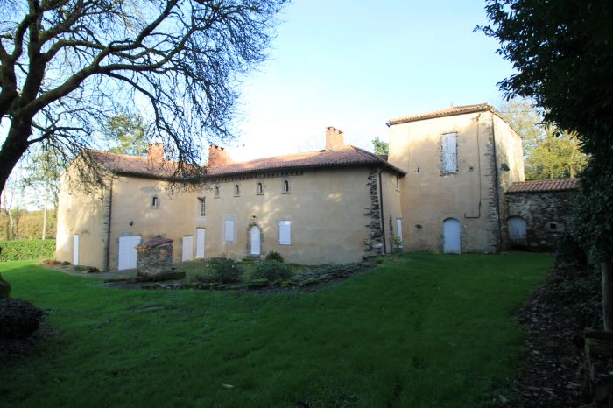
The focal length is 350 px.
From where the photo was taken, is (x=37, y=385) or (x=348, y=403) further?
(x=37, y=385)

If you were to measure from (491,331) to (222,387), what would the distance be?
4.41 meters

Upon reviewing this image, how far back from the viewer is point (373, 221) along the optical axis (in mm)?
17094

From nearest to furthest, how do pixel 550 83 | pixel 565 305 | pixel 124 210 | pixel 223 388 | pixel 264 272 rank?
pixel 550 83, pixel 223 388, pixel 565 305, pixel 264 272, pixel 124 210

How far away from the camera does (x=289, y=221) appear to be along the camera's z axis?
19.6 metres

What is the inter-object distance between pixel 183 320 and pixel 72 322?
8.43 feet

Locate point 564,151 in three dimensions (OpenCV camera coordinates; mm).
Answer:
(18697, -3841, 25734)

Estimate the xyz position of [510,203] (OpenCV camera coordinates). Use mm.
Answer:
(11328, -24, 19750)

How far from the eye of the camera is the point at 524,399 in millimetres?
3730

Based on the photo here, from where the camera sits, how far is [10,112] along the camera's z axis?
20.8 ft

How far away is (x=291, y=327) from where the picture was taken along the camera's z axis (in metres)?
6.56

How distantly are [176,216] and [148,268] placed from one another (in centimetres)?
1025

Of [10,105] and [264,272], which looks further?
[264,272]

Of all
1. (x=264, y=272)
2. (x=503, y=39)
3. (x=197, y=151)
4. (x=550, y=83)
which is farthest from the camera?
(x=264, y=272)

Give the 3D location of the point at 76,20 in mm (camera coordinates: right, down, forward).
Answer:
(-4290, -3424, 6625)

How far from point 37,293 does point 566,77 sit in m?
15.0

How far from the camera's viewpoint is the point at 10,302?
6.48 m

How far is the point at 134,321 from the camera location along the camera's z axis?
7578mm

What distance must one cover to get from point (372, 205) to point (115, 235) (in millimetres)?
14248

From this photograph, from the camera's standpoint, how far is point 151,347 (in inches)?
236

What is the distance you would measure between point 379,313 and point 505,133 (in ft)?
60.3

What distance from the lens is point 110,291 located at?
11445mm

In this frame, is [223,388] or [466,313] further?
[466,313]
